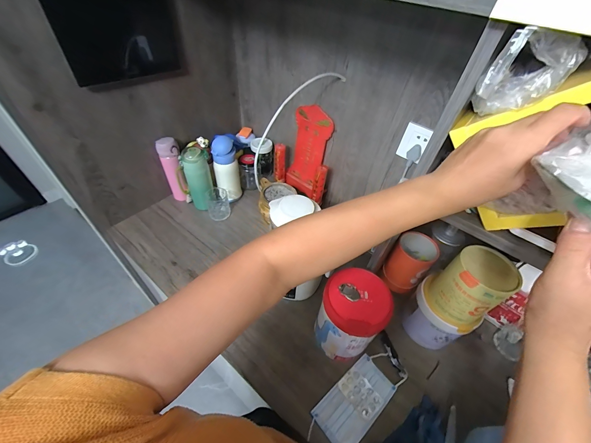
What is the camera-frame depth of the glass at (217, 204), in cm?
85.4
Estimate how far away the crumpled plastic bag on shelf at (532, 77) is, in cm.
24.3
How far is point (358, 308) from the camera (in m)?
0.481
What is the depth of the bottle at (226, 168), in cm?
83.2
